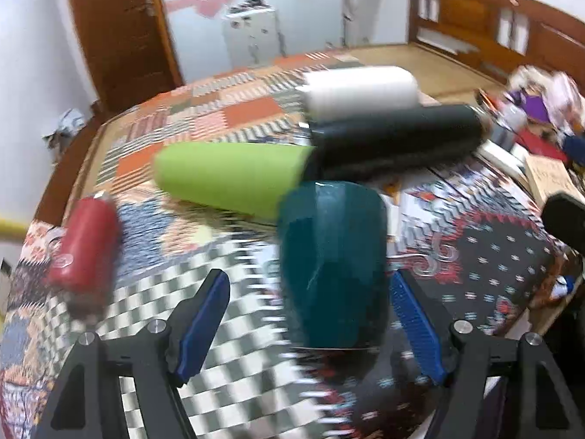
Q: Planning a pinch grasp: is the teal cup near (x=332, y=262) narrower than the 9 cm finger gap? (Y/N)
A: Y
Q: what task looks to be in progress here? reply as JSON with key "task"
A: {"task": "picking up or placing a cup on a patterned cloth with a two-finger gripper"}
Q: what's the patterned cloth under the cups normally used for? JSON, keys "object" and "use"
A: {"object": "patterned cloth", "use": "covering a surface such as a table or bed"}
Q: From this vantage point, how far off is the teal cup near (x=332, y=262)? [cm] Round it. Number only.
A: 12
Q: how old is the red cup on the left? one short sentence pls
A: I can't tell the red cup's age from a photo.
